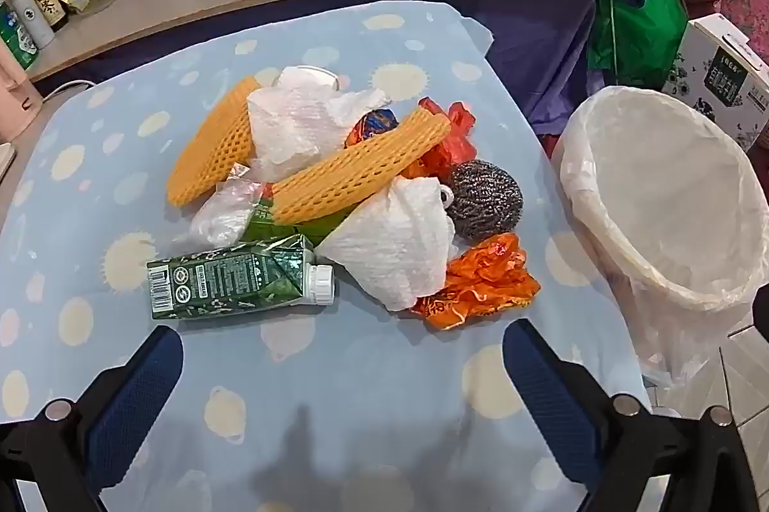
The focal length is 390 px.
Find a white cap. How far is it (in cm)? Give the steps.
Location: (319, 292)
Edge pixels: (319, 265), (319, 304)
Apparent size = 304 - 265 = 39 px
True size ~ 2.7 cm
Depth = focal length * true size / apparent size = 390 * 2.7 / 39 = 27.0 cm
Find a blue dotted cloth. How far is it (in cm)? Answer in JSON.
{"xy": [343, 461], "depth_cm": 22.0}
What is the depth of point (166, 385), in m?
0.09
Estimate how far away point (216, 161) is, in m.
0.33
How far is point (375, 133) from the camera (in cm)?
30.7
